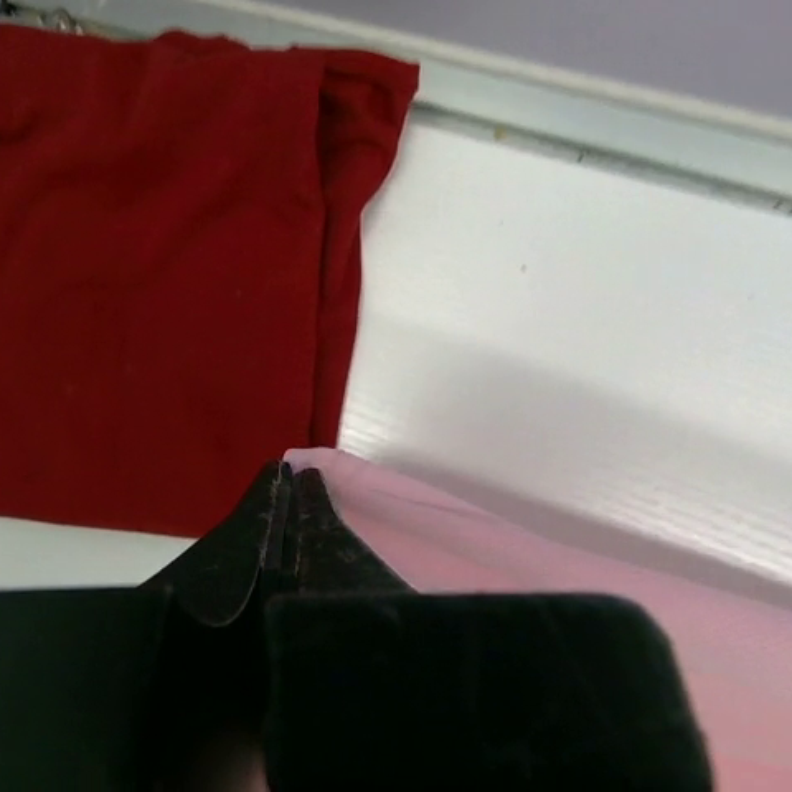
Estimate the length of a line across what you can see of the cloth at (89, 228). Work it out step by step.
Actual span ≈ 20.0 cm
Opposite edges: (59, 520), (110, 41)
Apparent span = √((110 - 59)² + (520 - 41)²) = 482 px
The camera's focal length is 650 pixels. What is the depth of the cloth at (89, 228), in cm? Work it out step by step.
Depth = focal length × actual span / apparent span = 650 × 20.0 / 482 = 27.0 cm
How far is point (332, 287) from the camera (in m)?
0.27
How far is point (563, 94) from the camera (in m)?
0.27
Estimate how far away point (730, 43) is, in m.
0.24
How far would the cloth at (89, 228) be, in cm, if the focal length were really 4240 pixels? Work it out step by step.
Depth = focal length × actual span / apparent span = 4240 × 20.0 / 482 = 175.9 cm
